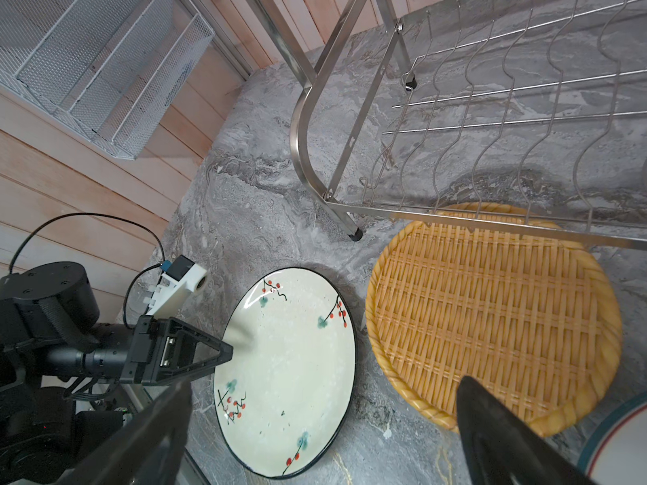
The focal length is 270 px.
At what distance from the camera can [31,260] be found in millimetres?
535

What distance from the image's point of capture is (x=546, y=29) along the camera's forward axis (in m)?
0.31

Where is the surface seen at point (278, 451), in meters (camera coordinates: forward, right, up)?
(0.269, -0.044, -0.192)

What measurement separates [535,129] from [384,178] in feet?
0.53

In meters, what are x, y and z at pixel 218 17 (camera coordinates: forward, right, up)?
(0.668, -0.260, 0.525)

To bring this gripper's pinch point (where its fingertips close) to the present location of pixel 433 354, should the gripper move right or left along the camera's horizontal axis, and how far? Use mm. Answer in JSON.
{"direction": "right", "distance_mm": 95}

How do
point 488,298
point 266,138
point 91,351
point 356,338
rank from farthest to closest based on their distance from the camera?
point 266,138 → point 91,351 → point 356,338 → point 488,298

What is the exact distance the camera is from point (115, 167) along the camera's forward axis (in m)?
0.61

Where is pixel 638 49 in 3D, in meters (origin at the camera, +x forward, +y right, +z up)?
(0.252, 0.294, 0.168)

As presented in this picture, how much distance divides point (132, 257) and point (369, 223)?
62.2 cm

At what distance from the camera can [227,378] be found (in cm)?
34.1

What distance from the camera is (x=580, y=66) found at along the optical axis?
27.4 centimetres

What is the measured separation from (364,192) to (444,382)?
21.8cm

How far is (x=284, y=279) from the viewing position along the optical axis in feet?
1.16

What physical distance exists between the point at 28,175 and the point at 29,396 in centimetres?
44.0

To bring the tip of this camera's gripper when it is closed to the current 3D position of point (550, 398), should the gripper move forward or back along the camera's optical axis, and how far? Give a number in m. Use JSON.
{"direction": "forward", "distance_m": 0.086}

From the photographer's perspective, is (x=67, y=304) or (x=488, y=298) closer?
(x=488, y=298)

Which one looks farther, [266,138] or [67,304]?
[266,138]

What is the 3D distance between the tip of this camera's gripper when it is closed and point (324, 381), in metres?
0.20

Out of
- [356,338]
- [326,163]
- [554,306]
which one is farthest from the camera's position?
[326,163]

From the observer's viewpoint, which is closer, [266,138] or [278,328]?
[278,328]

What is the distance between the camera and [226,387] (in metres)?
0.34

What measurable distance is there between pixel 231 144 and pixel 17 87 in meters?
0.33

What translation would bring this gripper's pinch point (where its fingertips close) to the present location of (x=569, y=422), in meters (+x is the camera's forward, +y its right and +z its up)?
(0.074, 0.153, -0.055)

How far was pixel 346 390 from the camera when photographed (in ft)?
0.83

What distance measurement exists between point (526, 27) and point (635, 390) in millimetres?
364

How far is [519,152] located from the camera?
27.3 cm
